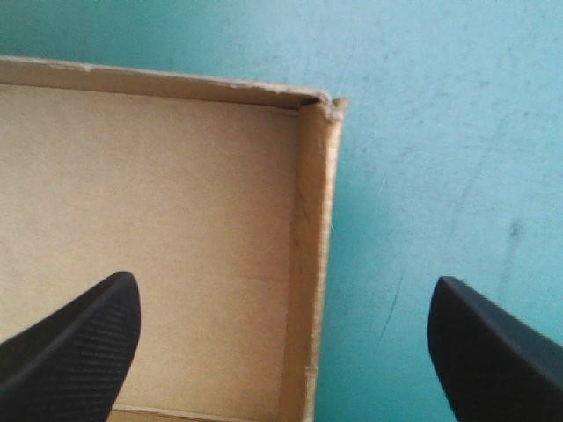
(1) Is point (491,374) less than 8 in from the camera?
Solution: yes
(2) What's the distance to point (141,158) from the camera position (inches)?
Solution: 9.1 in
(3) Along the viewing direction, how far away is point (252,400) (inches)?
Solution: 9.6 in
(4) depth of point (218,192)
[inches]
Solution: 9.1 in
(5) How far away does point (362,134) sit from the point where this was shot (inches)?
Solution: 8.9 in
